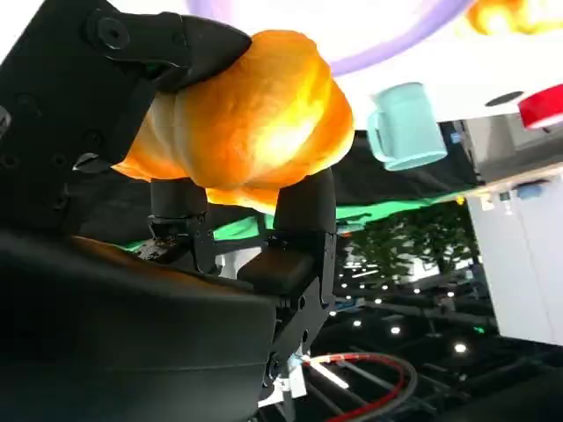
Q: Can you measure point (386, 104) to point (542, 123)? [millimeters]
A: Roughly 343 mm
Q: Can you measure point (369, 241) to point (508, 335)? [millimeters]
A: Roughly 1748 mm
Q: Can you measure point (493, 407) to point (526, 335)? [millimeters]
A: Roughly 521 mm
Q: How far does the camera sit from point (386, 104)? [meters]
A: Roughly 0.432 m
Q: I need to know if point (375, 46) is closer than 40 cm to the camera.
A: Yes
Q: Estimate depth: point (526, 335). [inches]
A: Roughly 89.9 in
